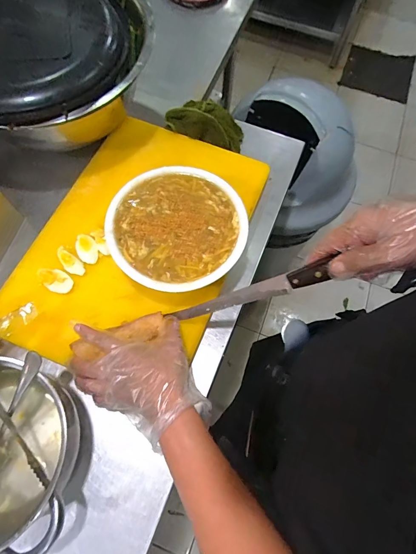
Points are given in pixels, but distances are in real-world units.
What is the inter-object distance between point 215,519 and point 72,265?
0.384 meters

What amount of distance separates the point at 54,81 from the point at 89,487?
0.549 m

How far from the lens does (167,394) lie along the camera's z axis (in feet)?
1.174

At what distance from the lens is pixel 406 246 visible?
271mm

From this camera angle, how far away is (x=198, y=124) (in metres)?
0.613

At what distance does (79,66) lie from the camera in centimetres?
47.6

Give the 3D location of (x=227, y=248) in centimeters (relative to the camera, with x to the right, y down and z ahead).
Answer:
(2.8, -4.0, 47.5)

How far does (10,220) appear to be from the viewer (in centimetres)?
57.1

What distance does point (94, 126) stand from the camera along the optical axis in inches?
22.33

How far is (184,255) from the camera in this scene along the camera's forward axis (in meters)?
0.465

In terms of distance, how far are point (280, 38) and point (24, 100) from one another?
211.2 centimetres

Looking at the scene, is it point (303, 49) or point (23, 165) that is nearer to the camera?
point (23, 165)

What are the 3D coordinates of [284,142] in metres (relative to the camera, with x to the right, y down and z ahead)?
(0.156, -0.274, 0.673)

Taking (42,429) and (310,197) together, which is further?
(310,197)

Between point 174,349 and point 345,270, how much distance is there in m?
0.217

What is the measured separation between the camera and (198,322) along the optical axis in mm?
488

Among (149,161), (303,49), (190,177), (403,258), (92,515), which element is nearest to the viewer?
(403,258)

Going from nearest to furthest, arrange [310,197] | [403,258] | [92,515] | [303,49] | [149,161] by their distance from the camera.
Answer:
[403,258] < [92,515] < [149,161] < [310,197] < [303,49]

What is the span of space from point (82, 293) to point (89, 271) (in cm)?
3.6

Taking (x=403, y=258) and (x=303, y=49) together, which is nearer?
(x=403, y=258)

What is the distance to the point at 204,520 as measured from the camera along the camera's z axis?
298mm

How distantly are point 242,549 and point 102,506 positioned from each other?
22.5 cm

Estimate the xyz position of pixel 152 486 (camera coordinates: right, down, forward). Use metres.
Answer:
(-0.072, 0.271, 0.428)
